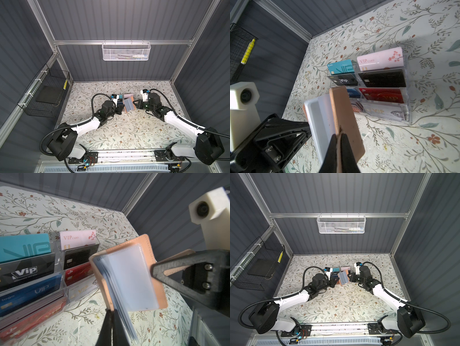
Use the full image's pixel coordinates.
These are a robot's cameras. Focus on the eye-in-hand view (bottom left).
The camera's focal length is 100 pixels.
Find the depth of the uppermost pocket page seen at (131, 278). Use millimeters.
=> 129 mm
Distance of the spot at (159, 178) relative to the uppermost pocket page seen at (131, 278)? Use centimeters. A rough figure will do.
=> 69 cm
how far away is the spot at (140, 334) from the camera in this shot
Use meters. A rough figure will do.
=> 0.29 m
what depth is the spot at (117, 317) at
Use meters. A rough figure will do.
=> 0.08 m
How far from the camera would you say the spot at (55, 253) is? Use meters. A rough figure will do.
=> 0.16 m
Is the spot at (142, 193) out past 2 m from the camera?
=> no
